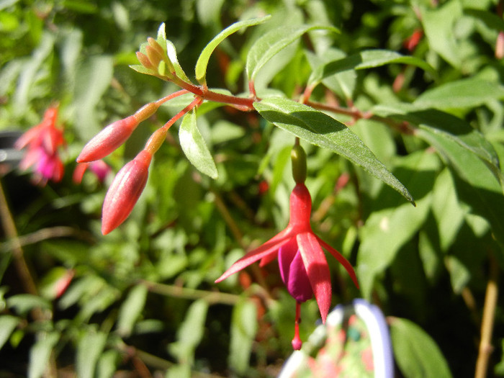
Check the photo: how much farther is the surface at [479, 199] than the elongated flower bud at pixel [125, 191]? No need to be exact. Say it as you would aloud.
Four centimetres.

Check the photo: how much farther is the surface at [488, 207] than the surface at [201, 156]? No need to be exact. Say it as you would aloud.
Three centimetres.

From this vantage point, how far off is the red flower stem at pixel [215, 96]? No need to be exact. Say it as you would aloud.
Fifteen centimetres.

What's the depth to the green leaf at pixel [326, 135]? No need to be exact. Say it as you would aloud.
Thirteen centimetres.

I'd like the distance from the camera to the surface at [124, 204]. No need to be exact. Say it as you would aloud.
Fourteen centimetres.

What distance is there between the green leaf at pixel [326, 135] and the elongated flower bud at pixel [125, 191]? No need to be exact. Say it as you would aloud.
Five centimetres.

Using depth, how far is the surface at [201, 156] from the red flower stem at pixel [215, 96]? No need to be exact. Say it as you would aloud.
Two centimetres.

Give me the direct distance from the surface at [124, 204] to the surface at [479, 199]. No need to be exact. Say it as you would aloud.
Twelve centimetres.

